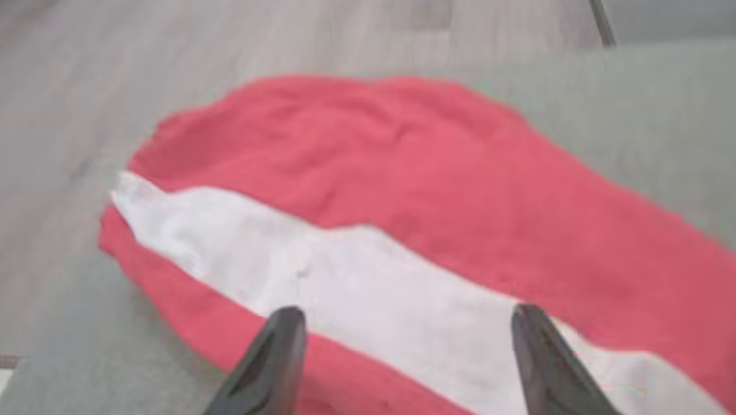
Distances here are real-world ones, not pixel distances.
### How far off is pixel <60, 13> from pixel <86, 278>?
Roughly 63.9 inches

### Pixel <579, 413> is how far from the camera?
Roughly 2.9 inches

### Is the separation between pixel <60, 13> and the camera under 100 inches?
Yes

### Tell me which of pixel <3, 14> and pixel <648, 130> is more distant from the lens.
Pixel <3, 14>

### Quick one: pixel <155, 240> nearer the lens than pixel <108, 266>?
Yes

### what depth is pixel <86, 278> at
Roughly 10.2 inches

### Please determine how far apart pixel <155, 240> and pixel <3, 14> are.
Roughly 73.4 inches

